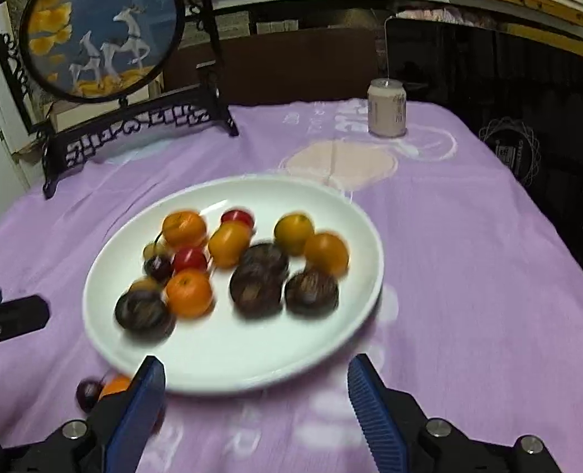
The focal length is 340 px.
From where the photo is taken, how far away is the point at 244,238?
297 mm

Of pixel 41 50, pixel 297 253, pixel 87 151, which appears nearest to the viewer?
pixel 297 253

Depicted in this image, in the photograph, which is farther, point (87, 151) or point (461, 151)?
point (87, 151)

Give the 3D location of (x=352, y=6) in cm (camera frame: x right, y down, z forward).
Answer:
(24.9, -87.8, 108.1)

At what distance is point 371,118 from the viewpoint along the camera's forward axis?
538 millimetres

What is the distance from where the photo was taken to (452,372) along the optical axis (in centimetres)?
20.4

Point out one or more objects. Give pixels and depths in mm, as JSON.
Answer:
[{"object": "can", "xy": [386, 108], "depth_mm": 508}]

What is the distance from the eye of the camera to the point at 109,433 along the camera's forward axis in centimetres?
6.5

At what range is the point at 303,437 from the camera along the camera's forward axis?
0.182 m

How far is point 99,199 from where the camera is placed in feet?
1.541

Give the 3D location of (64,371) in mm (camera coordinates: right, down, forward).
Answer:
(-186, 108, 221)

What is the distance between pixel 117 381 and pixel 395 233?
274mm

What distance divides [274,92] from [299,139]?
0.767m

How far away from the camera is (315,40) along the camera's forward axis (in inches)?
43.20

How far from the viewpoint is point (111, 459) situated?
5.8 centimetres

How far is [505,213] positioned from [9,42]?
814 mm

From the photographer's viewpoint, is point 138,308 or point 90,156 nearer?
point 138,308

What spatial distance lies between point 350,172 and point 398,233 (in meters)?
0.138
